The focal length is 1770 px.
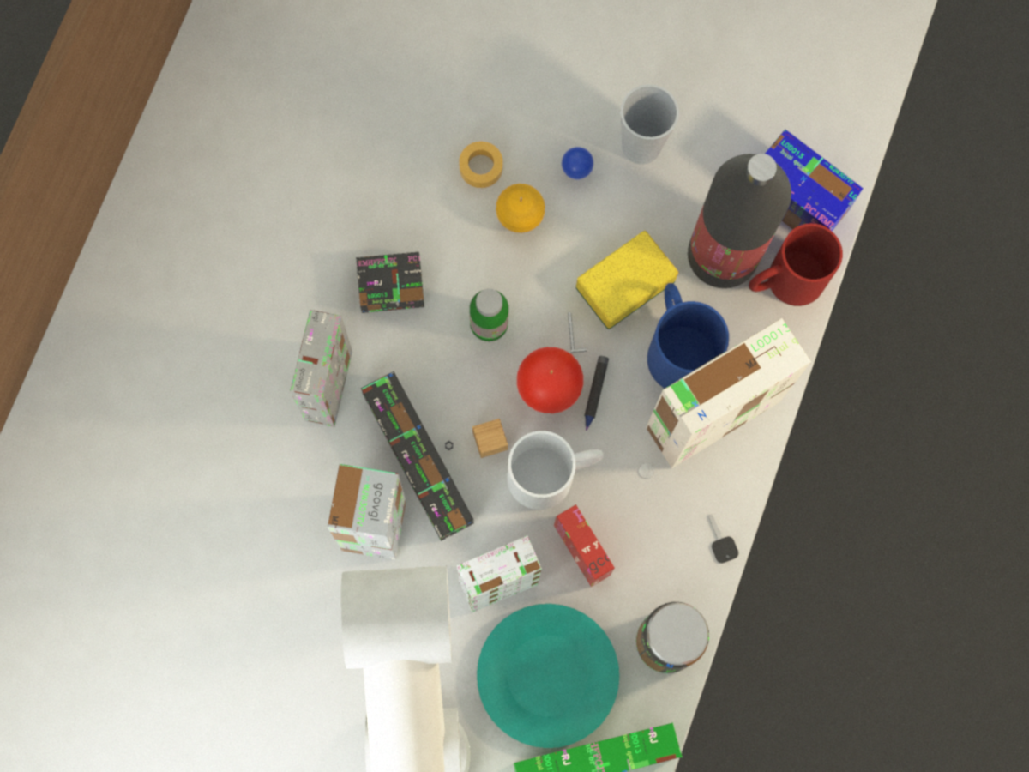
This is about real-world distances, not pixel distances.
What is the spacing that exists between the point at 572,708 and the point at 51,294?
783mm

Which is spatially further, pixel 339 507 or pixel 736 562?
pixel 736 562

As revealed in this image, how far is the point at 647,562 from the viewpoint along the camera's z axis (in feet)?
6.803

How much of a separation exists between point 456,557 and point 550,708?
20.6 cm

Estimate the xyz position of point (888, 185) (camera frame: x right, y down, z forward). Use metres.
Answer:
(0.673, -0.360, 3.175)

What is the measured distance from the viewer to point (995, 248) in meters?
3.153

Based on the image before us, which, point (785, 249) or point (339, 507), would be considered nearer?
point (339, 507)

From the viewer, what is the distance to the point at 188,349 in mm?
2121

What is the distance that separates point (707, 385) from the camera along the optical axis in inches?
75.08

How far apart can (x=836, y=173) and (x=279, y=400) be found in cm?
71.6

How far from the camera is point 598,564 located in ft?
6.542

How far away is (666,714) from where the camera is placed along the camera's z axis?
2.035 meters

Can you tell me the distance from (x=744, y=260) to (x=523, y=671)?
0.538 metres

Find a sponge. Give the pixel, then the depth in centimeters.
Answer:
[626, 280], 210.8 centimeters

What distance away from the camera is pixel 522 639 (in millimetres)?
2045

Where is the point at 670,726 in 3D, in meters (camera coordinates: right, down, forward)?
(0.171, 0.375, 1.944)

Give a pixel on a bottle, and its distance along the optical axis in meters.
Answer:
(738, 220), 1.914 meters

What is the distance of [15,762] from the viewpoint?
2.011 metres

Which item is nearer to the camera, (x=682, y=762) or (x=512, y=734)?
(x=512, y=734)
